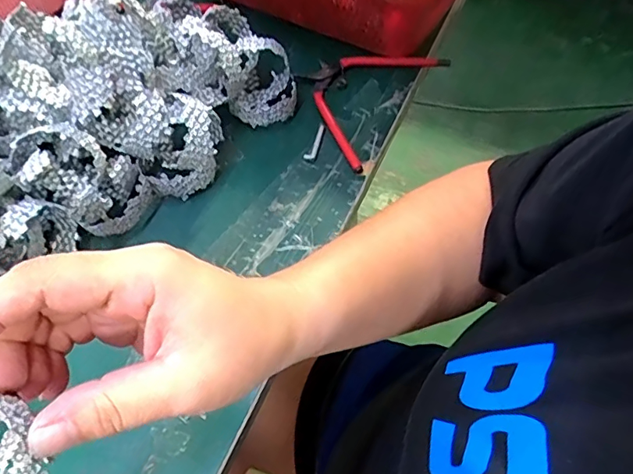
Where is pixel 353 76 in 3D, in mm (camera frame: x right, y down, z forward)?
(36, -156, 481)

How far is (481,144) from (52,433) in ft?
4.530

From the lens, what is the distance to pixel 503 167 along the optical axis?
1.061ft

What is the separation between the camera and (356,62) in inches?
18.90

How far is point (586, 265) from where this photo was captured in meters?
0.212

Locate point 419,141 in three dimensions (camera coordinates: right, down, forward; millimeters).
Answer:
(289, -269, 1393)

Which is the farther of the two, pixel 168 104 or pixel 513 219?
pixel 168 104

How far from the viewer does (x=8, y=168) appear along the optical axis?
1.206 feet

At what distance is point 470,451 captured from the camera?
0.209 metres

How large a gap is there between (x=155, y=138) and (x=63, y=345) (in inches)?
8.56

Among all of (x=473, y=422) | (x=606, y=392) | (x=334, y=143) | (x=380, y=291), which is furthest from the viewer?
(x=334, y=143)

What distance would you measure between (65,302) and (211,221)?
24.7 cm

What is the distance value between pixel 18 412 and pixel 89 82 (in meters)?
0.255

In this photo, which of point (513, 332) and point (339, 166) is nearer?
point (513, 332)

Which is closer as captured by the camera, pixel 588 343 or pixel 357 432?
pixel 588 343

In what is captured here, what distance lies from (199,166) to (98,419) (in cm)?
26.5

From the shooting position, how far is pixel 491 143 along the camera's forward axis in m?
1.407

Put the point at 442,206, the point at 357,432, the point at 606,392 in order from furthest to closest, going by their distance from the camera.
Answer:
the point at 357,432 > the point at 442,206 > the point at 606,392

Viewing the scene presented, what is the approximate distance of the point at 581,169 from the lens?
0.764 ft

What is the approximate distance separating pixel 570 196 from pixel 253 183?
263 mm

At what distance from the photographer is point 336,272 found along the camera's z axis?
249mm

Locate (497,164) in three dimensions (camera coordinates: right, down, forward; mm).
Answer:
(120, -48, 329)

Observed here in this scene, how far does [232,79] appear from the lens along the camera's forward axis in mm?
415
